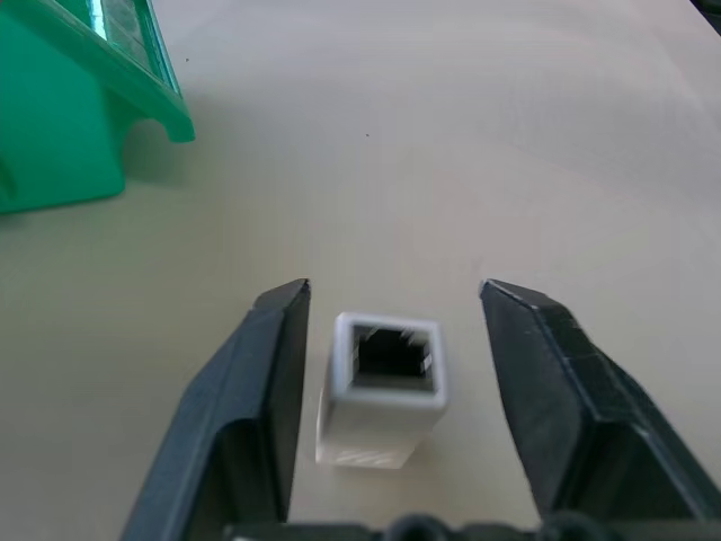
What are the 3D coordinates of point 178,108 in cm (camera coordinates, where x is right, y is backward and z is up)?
(-4.9, -12.0, 4.4)

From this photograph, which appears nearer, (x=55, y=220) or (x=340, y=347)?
(x=340, y=347)

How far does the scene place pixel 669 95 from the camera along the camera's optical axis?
24.8 cm

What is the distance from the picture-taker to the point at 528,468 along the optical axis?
0.075 meters

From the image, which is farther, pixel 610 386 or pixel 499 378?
pixel 499 378

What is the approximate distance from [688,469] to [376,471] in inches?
2.40

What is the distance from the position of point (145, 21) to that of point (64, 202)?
0.069 m

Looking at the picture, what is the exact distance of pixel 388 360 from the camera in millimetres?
96

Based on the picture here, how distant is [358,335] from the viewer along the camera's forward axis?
9.4 cm

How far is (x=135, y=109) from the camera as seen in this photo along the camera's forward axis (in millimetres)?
120

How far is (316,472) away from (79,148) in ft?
0.339

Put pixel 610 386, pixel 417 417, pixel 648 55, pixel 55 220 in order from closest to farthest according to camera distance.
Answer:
pixel 610 386 → pixel 417 417 → pixel 55 220 → pixel 648 55

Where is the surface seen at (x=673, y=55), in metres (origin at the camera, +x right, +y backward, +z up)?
(0.200, -0.281, 0.139)

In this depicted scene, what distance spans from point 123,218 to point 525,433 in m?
0.124

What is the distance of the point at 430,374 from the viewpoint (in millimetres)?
92

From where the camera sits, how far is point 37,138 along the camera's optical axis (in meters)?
0.110

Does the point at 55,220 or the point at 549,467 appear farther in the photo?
the point at 55,220

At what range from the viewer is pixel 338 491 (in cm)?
9.7

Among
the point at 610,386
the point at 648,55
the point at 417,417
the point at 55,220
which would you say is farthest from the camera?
the point at 648,55

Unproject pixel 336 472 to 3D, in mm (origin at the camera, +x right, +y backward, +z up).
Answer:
(-5, -100, -45)

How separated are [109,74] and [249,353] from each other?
0.270ft

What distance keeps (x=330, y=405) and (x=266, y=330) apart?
24 millimetres

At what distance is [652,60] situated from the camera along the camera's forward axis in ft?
0.897
